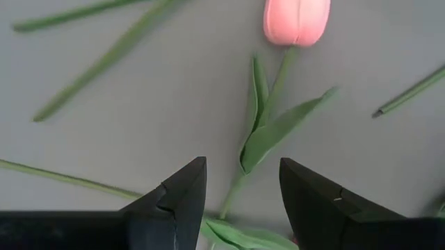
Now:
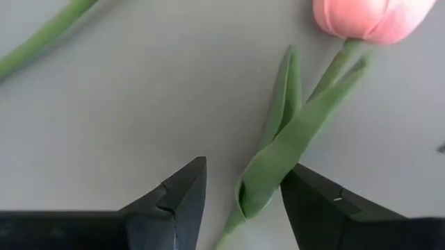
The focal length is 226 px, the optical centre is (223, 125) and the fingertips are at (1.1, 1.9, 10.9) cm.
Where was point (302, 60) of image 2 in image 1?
[262, 58]
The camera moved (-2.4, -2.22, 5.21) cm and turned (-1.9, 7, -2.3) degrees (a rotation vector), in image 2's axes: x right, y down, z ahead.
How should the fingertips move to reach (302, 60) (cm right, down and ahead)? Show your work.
Match in image 1: (262, 58)
Lens distortion: small
Without the rotation = (262, 58) rotated by (1.9, -7, 2.3) degrees = (237, 52)
Parallax in x = 237 - 302 = -65 px
Pixels from centre = 237 - 223 = 14 px
Depth = (focal length * move right - pixels from centre * move ahead) / parallax = (226 * (-2.4) - 14 * 5.21) / (-65) = (-542.4 - 72.94) / (-65) = -615.34 / (-65) = 9.5 cm
Right of the camera = (x - centre x) * depth / focal length = (302 - 223) * 9.5 / 226 = 3.3 cm
Down from the camera = (y - centre y) * depth / focal length = (60 - 125) * 9.5 / 226 = -2.7 cm
Offset = (right, down, depth) - fingertips = (3.3, -2.7, 9.5) - (1.1, 1.9, 10.9) = (2.2, -4.6, -1.4) cm
Between the fingers? no
